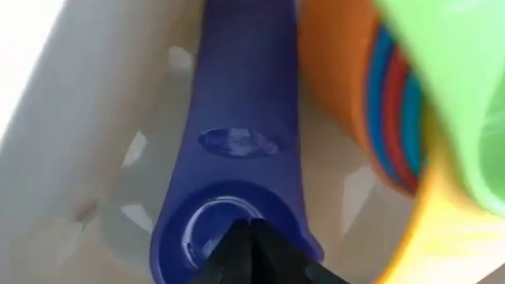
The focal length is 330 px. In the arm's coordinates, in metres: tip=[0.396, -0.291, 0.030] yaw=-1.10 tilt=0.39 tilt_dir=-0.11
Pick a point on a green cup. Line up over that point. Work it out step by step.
Green cup: at (472, 32)
Spot straight below the gripper: (224, 211)
Offset right in the picture ≈ 0.029 m
Offset up in the picture ≈ 0.048 m
Picture right, in the arm's axes = (cos(yaw), sin(yaw)) = (cos(-1.10), sin(-1.10)) = (0.454, -0.891)
Picture up, in the arm's axes = (-sin(yaw), cos(yaw)) = (0.891, 0.454)
Move = offset right × picture right + offset up × picture up = 0.029 × (0.454, -0.891) + 0.048 × (0.891, 0.454) = (0.056, -0.004) m
New position = tip + move = (0.396, -0.291) + (0.056, -0.004) = (0.452, -0.295) m
Length of the move = √(0.056² + (-0.004)²) = 0.056 m
Already lined up (within 0.02 m)? 0.056 ≥ 0.02, so no
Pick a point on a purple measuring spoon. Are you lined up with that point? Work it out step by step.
Purple measuring spoon: at (236, 180)
Spot straight below the gripper: (224, 211)
Offset right in the picture ≈ 0.000 m
Offset up in the picture ≈ 0.015 m
Picture right, in the arm's axes = (cos(yaw), sin(yaw)) = (cos(-1.10), sin(-1.10)) = (0.454, -0.891)
Picture up, in the arm's axes = (-sin(yaw), cos(yaw)) = (0.891, 0.454)
Move = offset right × picture right + offset up × picture up = 0.000 × (0.454, -0.891) + 0.015 × (0.891, 0.454) = (0.013, 0.007) m
New position = tip + move = (0.396, -0.291) + (0.013, 0.007) = (0.409, -0.284) m
Length of the move = √(0.013² + 0.007²) = 0.015 m
Lined up (within 0.02 m)? 0.015 < 0.02, so yes
